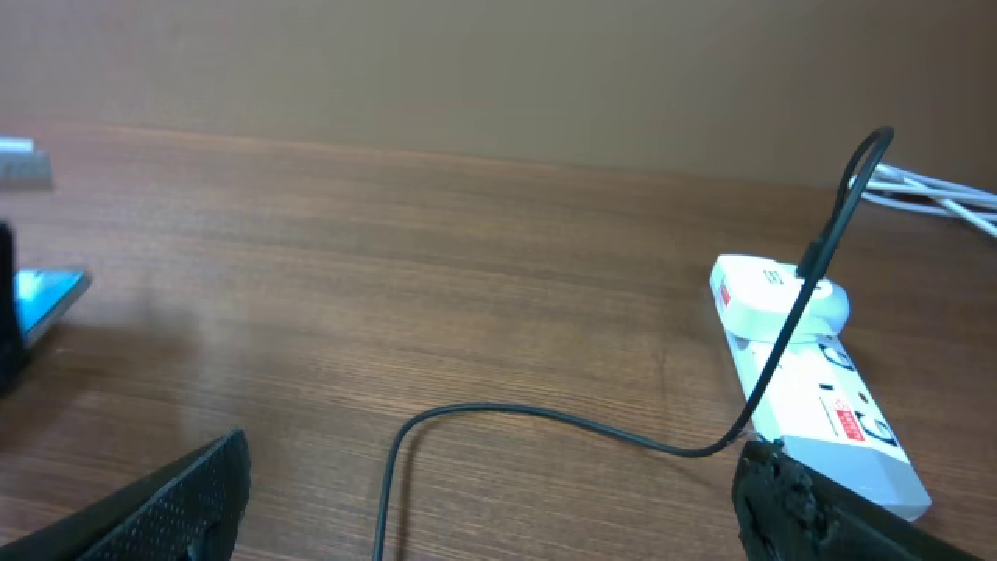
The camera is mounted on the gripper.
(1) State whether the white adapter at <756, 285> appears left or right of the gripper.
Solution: right
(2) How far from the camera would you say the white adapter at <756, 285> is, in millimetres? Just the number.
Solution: 303
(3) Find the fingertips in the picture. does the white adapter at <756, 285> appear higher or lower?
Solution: higher
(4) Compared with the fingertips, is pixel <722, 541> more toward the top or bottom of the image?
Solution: bottom
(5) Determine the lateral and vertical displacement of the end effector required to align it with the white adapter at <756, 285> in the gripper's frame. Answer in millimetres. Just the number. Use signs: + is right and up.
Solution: [157, -59]
